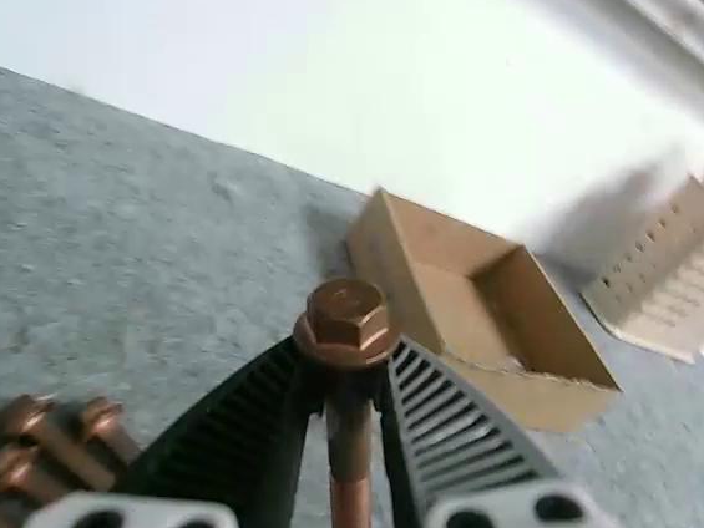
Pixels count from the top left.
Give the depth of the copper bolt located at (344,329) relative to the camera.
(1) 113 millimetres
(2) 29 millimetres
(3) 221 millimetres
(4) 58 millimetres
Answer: (1)
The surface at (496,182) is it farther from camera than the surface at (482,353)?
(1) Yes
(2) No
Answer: (1)
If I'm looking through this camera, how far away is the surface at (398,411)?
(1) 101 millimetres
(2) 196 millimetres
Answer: (1)
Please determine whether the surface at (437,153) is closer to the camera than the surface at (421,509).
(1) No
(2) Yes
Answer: (1)
